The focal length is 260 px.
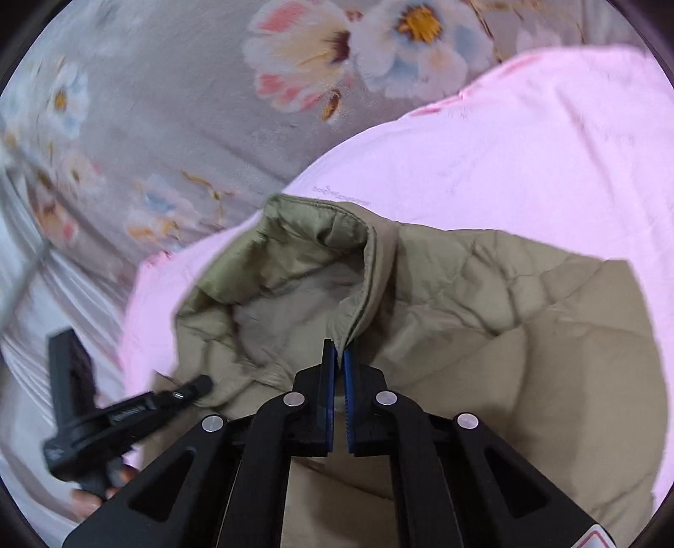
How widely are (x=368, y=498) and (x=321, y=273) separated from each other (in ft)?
0.557

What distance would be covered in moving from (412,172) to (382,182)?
0.037 meters

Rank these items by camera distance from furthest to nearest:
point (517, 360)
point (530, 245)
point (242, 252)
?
1. point (242, 252)
2. point (530, 245)
3. point (517, 360)

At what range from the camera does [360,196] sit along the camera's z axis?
28.3 cm

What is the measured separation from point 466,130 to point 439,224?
150 millimetres

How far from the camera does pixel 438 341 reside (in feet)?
0.457

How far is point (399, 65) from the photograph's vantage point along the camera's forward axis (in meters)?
0.270

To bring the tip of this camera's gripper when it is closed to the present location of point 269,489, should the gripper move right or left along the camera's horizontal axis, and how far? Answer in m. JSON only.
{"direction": "left", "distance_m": 0.017}

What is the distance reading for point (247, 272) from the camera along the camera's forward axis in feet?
0.721

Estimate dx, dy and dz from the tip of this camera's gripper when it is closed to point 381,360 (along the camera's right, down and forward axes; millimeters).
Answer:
(24, 10, 24)

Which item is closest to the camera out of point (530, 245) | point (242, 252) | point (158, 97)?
point (530, 245)

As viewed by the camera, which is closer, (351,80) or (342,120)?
(351,80)

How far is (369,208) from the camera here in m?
0.266

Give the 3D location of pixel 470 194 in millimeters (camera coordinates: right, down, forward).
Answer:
(114, -77, 196)

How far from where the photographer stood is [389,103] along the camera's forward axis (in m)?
0.328

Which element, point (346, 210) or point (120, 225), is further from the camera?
point (120, 225)

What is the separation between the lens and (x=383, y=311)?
168mm

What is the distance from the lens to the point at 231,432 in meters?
0.065

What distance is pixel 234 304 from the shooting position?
252 mm

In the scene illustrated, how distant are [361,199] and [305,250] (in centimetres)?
11.2

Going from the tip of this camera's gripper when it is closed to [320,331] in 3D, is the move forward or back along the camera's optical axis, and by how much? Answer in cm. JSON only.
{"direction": "forward", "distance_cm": 6.3}

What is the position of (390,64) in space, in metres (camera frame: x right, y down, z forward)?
(0.073, -0.311, 0.269)

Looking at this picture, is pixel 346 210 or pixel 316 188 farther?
pixel 316 188

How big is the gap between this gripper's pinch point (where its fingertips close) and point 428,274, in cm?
7.7

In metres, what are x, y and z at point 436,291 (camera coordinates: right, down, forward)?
(0.061, 0.005, 0.156)

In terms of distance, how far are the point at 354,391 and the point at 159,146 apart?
0.498 metres

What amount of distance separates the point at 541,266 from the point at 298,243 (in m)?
0.175
